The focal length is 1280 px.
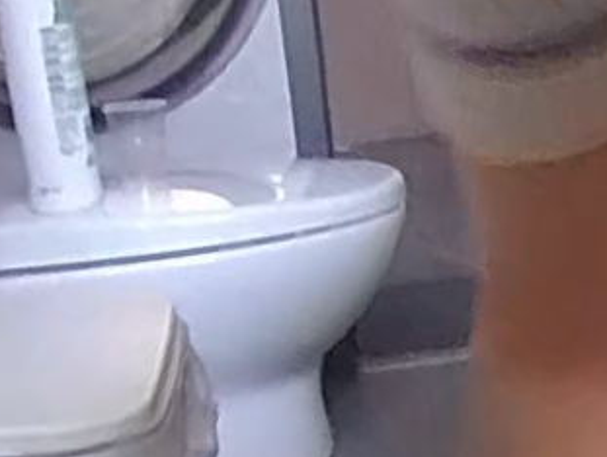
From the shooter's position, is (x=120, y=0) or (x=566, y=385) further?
(x=120, y=0)

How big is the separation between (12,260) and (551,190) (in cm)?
101.7

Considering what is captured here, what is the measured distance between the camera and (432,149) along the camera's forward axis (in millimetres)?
2021

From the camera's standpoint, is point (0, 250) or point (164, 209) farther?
point (164, 209)

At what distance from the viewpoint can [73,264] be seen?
129.8 cm

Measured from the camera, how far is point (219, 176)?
1858mm

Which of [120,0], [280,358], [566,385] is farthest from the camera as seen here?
[120,0]

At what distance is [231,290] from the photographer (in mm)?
1390

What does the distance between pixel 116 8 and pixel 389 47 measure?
0.478 m

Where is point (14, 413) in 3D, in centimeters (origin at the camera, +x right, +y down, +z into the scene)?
(-26.1, 16.7, 115.2)

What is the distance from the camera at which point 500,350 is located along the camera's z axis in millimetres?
325

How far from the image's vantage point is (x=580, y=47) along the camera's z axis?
254 mm

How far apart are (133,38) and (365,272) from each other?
1.599 ft

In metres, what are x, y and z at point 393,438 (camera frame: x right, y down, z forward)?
(0.109, 0.256, 1.543)

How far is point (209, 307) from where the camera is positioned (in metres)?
1.370

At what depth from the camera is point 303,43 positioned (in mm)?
1976

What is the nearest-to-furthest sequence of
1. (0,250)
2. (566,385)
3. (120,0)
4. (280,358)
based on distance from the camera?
1. (566,385)
2. (0,250)
3. (280,358)
4. (120,0)

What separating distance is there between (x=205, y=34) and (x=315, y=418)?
0.616 m

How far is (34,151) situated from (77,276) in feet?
0.452

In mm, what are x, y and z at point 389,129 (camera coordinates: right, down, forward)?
(134, -152, 2011)

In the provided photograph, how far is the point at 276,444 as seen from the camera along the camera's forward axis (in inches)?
55.10

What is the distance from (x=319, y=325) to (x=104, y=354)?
0.289 meters
